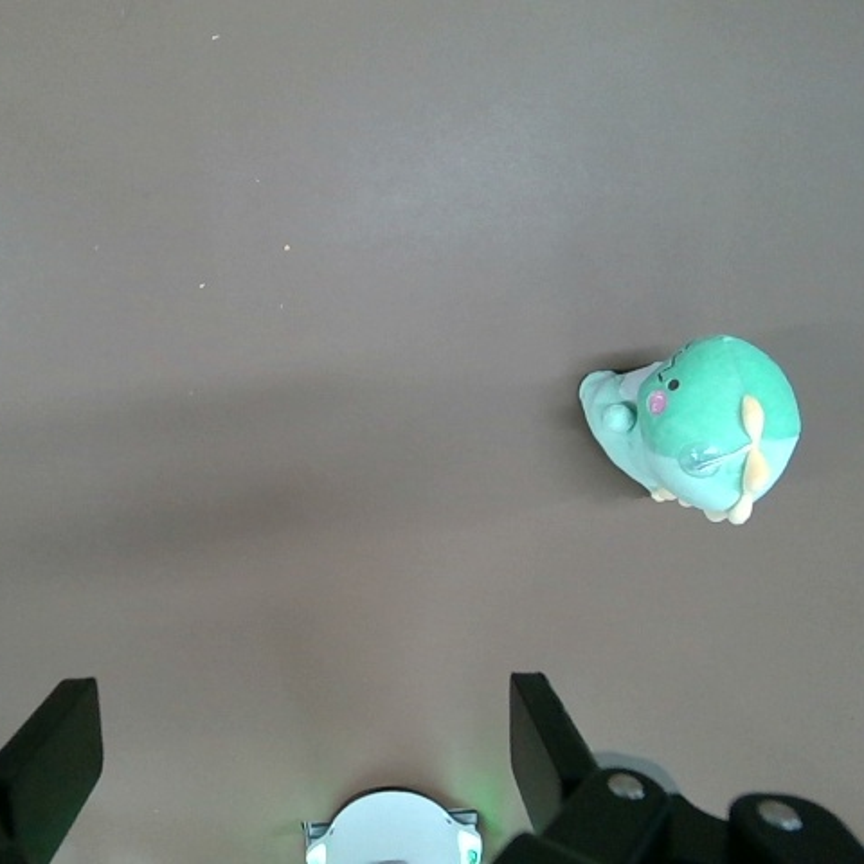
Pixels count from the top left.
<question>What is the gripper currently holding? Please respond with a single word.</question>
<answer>Nothing</answer>
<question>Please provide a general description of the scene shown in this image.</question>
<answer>The image shows a plain, grey-brown surface with a few tiny pale specks scattered on it and a green plush toy resting on the right side. Black gripper parts are visible at the lower left and lower right. A white, rounded device with a small green light appears at the bottom edge between them.</answer>
<question>End effector frame, image vertical: up or down toward the green plush dinosaur at (697, 425)?</question>
<answer>up</answer>
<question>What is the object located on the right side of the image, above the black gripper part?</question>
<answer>It is a green plush toy with a pink cheek and cream-coloured details.</answer>
